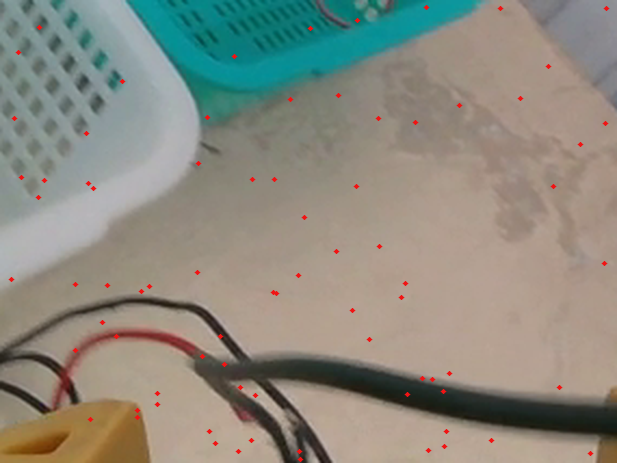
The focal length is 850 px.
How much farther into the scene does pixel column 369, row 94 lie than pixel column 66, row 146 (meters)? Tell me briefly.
I'd say 0.187 m.
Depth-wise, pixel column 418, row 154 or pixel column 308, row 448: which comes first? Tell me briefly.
It's pixel column 308, row 448.
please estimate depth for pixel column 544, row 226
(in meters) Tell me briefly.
0.556 m, roughly.
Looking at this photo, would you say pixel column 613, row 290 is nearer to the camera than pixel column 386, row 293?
no
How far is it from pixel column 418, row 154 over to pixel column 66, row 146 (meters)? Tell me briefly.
Straight line: 0.248 m.
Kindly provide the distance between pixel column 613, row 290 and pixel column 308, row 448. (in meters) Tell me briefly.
Estimated: 0.264 m.
